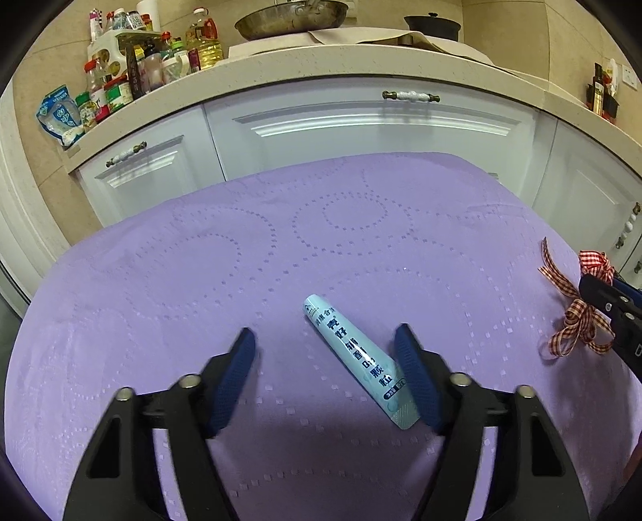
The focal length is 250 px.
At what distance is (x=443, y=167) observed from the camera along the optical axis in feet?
0.912

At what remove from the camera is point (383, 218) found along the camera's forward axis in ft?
0.681

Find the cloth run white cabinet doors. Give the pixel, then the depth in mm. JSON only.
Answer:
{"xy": [361, 132], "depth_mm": 428}

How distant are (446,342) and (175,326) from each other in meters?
0.179

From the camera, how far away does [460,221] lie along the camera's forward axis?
0.197 metres

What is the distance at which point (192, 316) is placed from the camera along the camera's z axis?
15.4 centimetres

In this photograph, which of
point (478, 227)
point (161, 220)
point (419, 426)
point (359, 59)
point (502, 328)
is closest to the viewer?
point (419, 426)

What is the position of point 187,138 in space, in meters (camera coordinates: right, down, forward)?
(-0.269, -0.257, 0.378)

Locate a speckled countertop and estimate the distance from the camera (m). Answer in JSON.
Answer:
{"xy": [321, 64], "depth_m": 0.310}

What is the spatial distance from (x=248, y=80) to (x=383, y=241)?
0.372m

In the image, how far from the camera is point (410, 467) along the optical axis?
0.083 metres

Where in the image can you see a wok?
[290,17]

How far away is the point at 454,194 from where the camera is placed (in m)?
0.229

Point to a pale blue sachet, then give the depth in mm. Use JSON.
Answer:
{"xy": [356, 358], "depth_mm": 117}

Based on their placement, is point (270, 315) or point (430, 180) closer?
point (270, 315)

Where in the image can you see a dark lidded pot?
(432,25)

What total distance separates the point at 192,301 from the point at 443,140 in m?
0.550

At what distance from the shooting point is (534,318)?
0.123 meters

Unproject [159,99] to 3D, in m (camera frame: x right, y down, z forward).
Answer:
(-0.308, -0.317, 0.295)

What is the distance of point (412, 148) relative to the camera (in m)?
0.457

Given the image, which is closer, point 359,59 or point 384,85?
point 359,59

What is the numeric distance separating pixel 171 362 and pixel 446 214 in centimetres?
25.2
